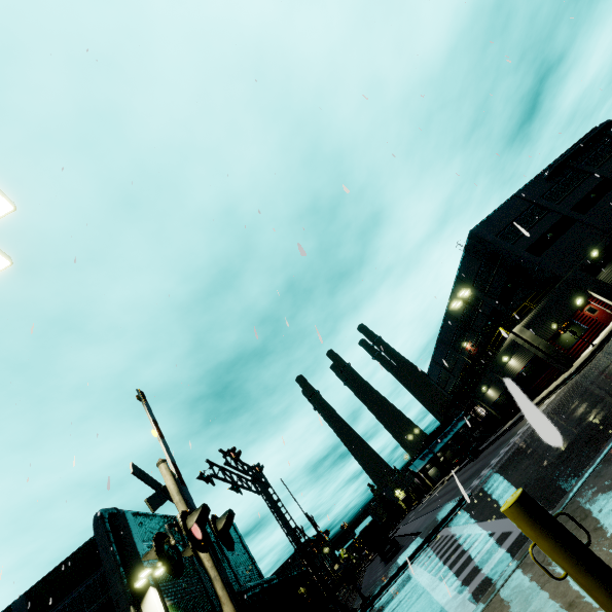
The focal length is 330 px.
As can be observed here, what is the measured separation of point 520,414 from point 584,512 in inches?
1327

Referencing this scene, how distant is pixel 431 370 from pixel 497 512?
5896cm

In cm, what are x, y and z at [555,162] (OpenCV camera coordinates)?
(2936, -1687, 3932)

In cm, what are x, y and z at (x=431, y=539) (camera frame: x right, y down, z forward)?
(670, 1249, 1752)

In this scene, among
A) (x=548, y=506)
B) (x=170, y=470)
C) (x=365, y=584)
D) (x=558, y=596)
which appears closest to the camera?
(x=558, y=596)

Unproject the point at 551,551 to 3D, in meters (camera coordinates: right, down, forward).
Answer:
(1.51, 1.51, 2.02)

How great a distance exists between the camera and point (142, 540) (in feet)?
82.7

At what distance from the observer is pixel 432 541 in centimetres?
1729

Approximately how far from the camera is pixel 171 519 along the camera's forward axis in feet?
102

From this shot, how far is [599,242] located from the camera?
33.2 m

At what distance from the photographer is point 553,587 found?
12.7 feet

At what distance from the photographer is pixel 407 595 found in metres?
11.9

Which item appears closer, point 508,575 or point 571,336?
point 508,575

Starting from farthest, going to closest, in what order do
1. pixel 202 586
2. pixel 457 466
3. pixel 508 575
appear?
pixel 457 466 → pixel 202 586 → pixel 508 575

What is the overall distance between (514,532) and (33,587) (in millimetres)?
33087

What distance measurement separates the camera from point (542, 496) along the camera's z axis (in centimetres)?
802

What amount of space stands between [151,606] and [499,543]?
975 inches

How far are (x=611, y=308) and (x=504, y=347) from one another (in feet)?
29.4

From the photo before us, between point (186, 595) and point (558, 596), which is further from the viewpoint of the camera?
point (186, 595)

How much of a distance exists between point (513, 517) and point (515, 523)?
0.04 m

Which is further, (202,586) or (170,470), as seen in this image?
(202,586)

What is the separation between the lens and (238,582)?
34.3 m

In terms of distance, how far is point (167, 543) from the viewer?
5.25 metres
